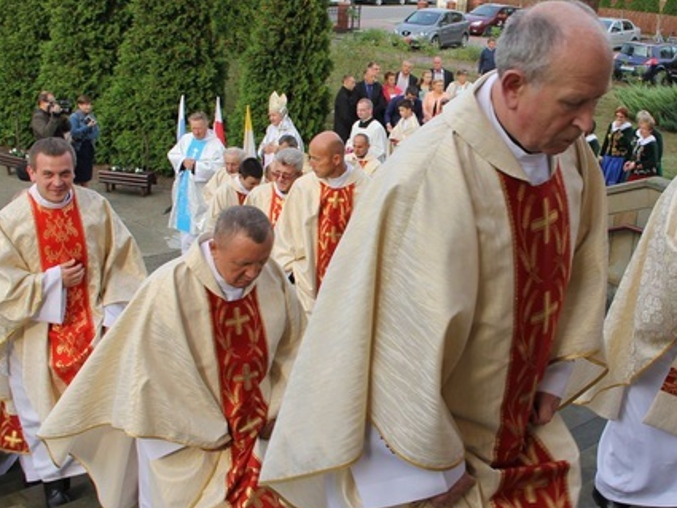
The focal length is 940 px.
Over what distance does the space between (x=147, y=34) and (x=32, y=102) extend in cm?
305

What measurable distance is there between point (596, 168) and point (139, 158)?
533 inches

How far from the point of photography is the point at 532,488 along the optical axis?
102 inches

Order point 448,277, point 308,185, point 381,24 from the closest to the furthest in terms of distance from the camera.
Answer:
point 448,277, point 308,185, point 381,24

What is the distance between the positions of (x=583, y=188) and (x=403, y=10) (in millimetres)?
47151

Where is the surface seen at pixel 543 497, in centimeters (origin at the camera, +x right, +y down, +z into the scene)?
(57, 68, 259)

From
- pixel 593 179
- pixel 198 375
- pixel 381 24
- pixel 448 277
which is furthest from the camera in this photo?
pixel 381 24

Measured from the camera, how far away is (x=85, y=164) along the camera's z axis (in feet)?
41.8

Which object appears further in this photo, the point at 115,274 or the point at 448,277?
the point at 115,274

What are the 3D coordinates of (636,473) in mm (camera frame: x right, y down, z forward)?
(1371, 1015, 4263)

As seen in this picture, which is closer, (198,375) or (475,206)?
(475,206)

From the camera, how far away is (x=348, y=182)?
6.87 meters

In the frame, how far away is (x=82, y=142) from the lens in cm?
1324

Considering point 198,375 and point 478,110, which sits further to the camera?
point 198,375

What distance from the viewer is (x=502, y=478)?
8.29 feet

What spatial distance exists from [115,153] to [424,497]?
564 inches

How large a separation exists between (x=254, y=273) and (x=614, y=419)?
1868mm

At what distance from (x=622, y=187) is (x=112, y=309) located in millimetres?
4611

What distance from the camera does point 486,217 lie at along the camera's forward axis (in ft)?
7.60

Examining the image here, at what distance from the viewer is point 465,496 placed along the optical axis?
2.47 metres

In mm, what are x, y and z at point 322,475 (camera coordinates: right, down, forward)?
(-41, 608, 2630)

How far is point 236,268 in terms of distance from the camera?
3.88 m

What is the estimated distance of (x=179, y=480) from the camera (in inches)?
161
